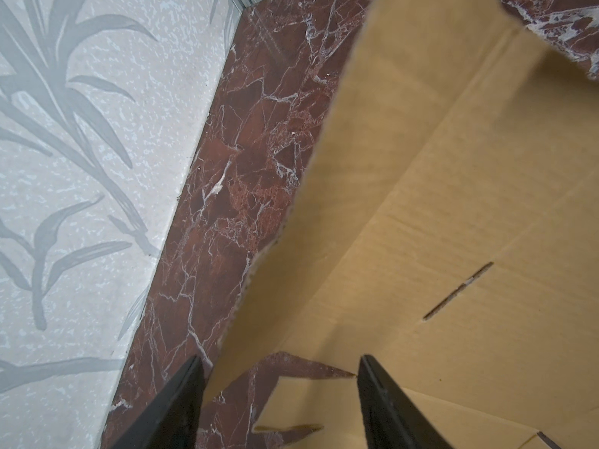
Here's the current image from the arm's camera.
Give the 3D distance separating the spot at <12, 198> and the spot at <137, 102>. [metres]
0.242
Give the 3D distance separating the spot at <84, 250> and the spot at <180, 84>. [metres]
0.361
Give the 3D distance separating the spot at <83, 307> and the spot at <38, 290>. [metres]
0.069
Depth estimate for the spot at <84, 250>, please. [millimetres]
406
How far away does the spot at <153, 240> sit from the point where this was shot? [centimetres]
50.2
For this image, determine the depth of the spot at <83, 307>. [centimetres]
41.1
